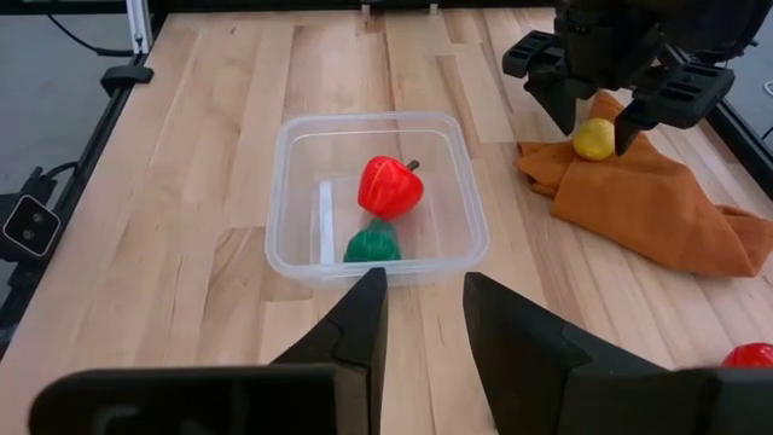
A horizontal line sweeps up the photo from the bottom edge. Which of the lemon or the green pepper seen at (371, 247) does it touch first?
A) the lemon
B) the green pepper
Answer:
B)
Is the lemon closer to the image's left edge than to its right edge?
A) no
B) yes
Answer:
A)
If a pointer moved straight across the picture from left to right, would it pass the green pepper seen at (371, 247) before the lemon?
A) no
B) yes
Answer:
B)
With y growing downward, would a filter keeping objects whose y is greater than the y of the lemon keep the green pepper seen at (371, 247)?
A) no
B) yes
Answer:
B)
